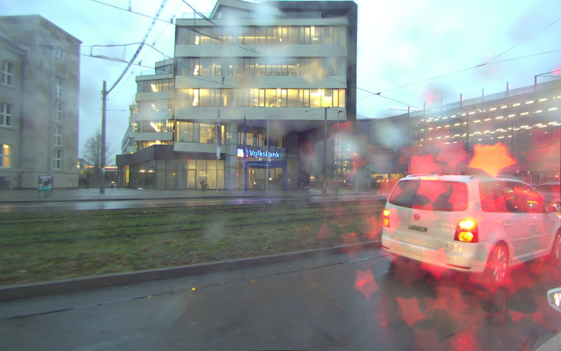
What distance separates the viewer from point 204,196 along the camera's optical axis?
19969 mm

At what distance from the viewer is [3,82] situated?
25.0 meters

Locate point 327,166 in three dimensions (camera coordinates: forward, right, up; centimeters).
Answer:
(2929, 451, 106)

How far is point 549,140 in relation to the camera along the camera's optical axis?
20.3 metres

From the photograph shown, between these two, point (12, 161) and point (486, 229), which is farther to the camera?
point (12, 161)

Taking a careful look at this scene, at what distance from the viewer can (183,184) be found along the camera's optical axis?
37.9 meters

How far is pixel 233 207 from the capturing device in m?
14.0

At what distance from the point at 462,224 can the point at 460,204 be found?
28cm

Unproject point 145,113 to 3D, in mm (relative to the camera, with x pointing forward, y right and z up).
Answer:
(53817, -25591, 11448)

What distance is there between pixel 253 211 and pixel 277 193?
12.4 metres

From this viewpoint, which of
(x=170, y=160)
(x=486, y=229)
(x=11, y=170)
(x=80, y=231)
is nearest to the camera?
(x=486, y=229)

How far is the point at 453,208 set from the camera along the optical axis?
4.22m

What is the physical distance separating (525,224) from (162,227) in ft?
26.2

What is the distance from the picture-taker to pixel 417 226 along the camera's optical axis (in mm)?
4563

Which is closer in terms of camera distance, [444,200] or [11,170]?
[444,200]

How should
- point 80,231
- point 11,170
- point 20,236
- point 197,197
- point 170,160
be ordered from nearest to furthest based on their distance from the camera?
point 20,236
point 80,231
point 197,197
point 11,170
point 170,160

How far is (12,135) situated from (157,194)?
718 inches

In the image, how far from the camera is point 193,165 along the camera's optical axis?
37949 millimetres

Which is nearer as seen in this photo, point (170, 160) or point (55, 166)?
point (55, 166)

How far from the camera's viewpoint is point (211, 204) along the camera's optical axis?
48.1ft

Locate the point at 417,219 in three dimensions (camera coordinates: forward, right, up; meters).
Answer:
(4.57, 2.14, -0.63)

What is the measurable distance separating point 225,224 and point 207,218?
1.60 meters

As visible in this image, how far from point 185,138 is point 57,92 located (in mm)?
13132
